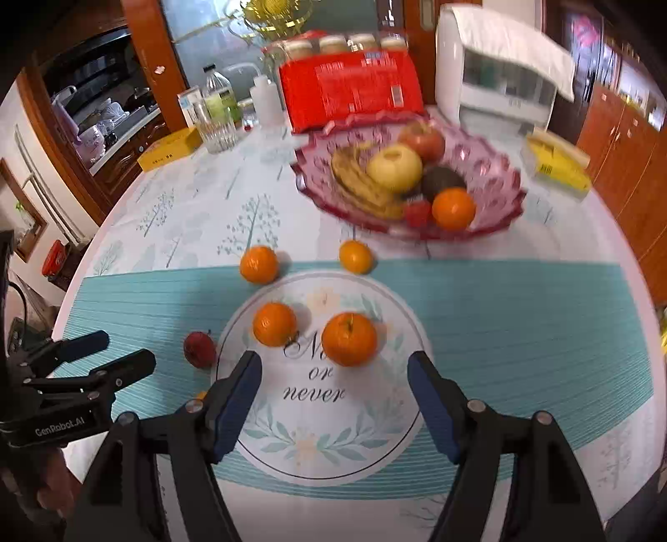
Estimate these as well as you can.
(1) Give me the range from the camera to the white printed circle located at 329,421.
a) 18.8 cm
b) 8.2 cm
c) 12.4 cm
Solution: a) 18.8 cm
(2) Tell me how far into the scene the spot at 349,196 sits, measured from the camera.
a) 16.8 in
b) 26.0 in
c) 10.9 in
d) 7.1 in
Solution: c) 10.9 in
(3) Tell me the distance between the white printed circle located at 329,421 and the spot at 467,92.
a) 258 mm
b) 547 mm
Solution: b) 547 mm
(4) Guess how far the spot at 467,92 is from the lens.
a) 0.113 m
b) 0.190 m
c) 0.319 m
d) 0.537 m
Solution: c) 0.319 m
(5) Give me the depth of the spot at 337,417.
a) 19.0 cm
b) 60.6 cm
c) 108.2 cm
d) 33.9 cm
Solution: a) 19.0 cm
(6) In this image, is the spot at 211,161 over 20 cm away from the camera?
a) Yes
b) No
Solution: a) Yes
